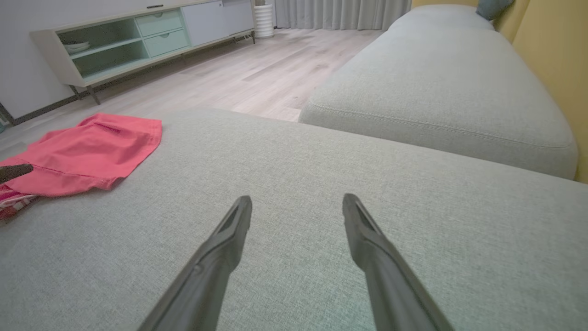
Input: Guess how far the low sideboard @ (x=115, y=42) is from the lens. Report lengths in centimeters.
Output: 166.2
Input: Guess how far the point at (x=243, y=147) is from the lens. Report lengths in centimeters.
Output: 33.5
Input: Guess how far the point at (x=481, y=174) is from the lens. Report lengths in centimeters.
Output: 26.1
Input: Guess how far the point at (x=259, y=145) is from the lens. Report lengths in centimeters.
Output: 33.5
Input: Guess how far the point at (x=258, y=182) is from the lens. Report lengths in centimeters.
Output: 26.6
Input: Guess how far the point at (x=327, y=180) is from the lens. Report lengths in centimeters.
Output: 26.0
